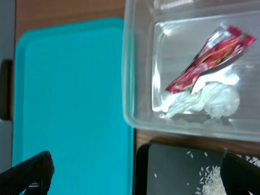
**Question:** 30 centimetres forward along the gripper axis — would that still leave it short of the red wrapper @ (x=210, y=54)?
**Answer:** no

**Question:** Does reaching the red wrapper @ (x=210, y=54) mean moving the hand left or right?
**Answer:** right

